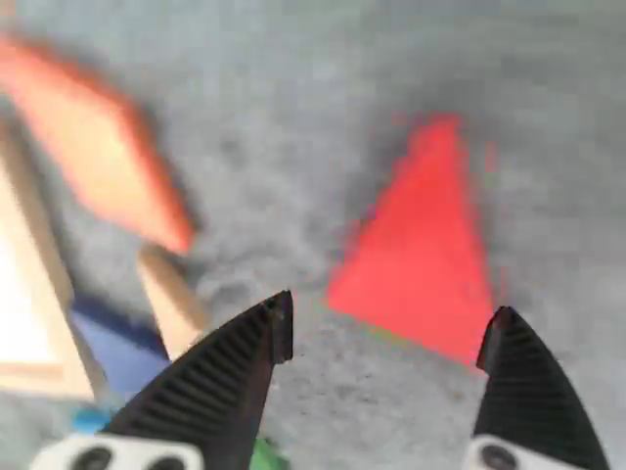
**Question:** The point at x=420, y=60 is how far from the camera (mm)?
**Answer:** 108 mm

**Question:** Checking: how far is the red triangle near x=421, y=250 from my camera right now (mm)?
**Answer:** 132 mm

**Question:** As seen in the photo, which lies farther from the camera: the point at x=170, y=195 or the point at x=540, y=407?
**Answer:** the point at x=170, y=195

**Question:** the camera and the point at x=512, y=96 more than 80 mm apart? Return a boolean.
**Answer:** true

**Question:** what depth is the point at x=560, y=284 at
Use mm.
**Answer:** 137 mm

**Question:** Tell me the distance from the viewpoint to the point at x=587, y=273. Use mm.
**Answer:** 134 mm

**Question:** Depth of the point at x=212, y=99 from the viewer (mm)?
**Answer:** 120 mm

